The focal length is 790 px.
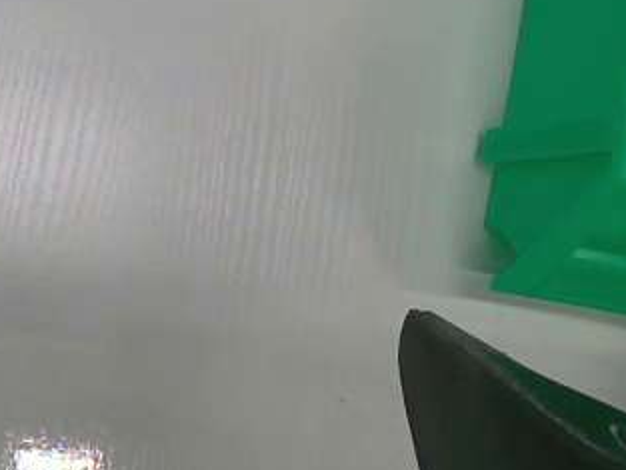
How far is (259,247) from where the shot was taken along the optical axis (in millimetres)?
288

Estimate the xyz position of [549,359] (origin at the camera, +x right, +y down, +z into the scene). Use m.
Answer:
(0.097, 0.052, 0.341)

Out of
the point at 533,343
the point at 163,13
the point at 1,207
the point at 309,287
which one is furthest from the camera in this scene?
the point at 533,343

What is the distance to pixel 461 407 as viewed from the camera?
0.382 ft

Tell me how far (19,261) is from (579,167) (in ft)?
0.617

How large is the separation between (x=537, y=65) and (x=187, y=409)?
7.26 inches

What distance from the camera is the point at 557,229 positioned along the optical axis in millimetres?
274

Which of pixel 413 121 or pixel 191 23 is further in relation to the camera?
pixel 413 121

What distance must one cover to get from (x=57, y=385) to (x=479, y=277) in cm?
17.0

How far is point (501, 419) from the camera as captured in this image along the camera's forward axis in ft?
0.330

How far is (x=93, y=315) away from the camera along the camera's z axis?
263 millimetres

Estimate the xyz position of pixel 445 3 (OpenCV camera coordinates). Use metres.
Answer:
(0.051, -0.091, 0.318)

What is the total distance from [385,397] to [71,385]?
0.398 feet

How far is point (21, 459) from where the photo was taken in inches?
9.99

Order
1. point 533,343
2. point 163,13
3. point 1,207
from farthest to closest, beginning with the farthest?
point 533,343 → point 163,13 → point 1,207

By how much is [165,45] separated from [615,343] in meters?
0.229

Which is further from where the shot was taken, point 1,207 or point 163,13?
point 163,13

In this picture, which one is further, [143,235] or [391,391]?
[391,391]

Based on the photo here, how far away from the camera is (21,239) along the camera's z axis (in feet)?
0.830

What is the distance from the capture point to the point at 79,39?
0.852 ft

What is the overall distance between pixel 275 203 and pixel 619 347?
170 millimetres

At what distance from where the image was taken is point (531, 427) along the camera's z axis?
9.2cm

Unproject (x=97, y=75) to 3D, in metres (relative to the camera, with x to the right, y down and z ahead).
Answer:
(-0.075, -0.055, 0.262)
